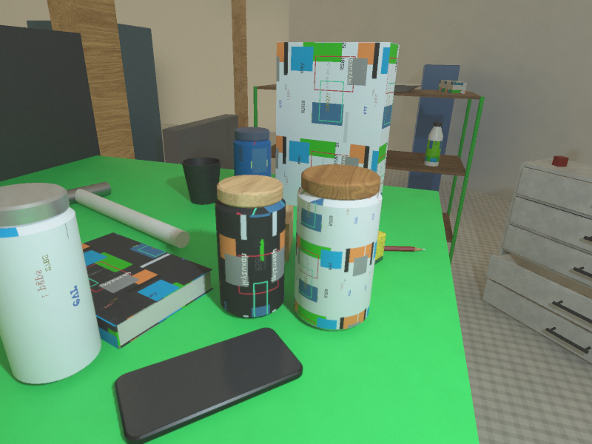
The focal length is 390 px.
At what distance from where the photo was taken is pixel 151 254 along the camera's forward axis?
472 millimetres

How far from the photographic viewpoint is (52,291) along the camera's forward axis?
28.7cm

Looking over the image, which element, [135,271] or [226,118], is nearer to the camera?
[135,271]

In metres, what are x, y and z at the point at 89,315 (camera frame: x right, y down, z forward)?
(-0.172, 0.078, 0.322)

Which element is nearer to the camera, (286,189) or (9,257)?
(9,257)

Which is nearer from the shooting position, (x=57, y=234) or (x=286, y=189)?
(x=57, y=234)

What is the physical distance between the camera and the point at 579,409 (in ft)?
3.446

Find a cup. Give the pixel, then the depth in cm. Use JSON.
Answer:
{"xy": [202, 179], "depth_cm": 69.3}

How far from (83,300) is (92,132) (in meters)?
0.866

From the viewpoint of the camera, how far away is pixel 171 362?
32.9 cm

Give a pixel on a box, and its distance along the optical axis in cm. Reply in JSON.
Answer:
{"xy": [332, 107], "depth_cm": 62.9}

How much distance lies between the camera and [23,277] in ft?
0.895

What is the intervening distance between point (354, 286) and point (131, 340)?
217 mm

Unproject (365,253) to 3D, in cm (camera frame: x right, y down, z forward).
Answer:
(6.4, 2.9, 35.7)

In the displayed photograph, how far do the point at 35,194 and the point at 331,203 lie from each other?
22.6cm

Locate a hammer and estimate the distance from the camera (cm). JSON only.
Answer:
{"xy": [126, 214], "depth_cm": 60.4}

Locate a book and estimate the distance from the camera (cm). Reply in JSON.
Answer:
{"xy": [138, 286], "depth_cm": 40.5}

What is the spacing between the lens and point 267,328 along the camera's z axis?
0.375 m

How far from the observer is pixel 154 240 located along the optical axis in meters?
0.569

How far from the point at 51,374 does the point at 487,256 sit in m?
1.955

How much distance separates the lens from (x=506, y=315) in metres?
1.444
